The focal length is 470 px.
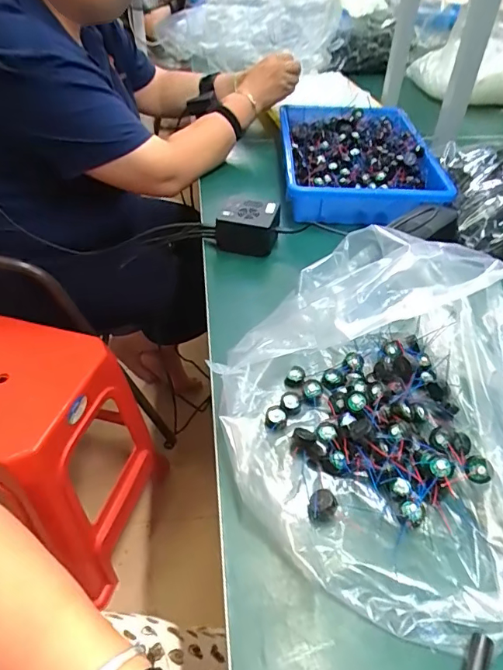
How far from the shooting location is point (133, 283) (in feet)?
2.883

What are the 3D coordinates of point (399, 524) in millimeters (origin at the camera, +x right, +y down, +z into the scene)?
(118, 151, 376)

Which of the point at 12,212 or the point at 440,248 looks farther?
the point at 12,212

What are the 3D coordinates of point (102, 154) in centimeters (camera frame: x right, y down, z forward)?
(-26.3, -31.9, 83.3)

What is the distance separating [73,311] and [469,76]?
0.839m

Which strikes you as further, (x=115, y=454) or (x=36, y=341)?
(x=115, y=454)

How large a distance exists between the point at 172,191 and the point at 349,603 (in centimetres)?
76.1

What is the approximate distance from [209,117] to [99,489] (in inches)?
43.26

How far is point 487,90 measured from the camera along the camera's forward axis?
3.641ft

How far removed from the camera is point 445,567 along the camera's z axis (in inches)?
13.86

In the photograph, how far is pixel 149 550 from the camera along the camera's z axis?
114.7 centimetres

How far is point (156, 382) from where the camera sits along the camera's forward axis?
1625 mm

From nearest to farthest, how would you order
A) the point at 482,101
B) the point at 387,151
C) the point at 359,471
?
the point at 359,471, the point at 387,151, the point at 482,101

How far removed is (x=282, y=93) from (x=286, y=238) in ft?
1.359

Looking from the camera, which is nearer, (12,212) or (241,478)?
(241,478)

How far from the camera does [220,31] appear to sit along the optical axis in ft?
4.711

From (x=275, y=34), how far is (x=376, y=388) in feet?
4.360

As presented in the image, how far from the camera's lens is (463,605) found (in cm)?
32.9

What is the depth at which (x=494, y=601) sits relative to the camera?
32.8 centimetres

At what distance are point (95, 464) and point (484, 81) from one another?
56.13 inches

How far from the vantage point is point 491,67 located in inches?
47.94

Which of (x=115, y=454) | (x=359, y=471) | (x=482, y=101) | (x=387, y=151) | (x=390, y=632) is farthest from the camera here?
(x=115, y=454)

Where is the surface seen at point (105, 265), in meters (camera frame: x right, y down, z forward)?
(-0.251, -0.120, 0.814)
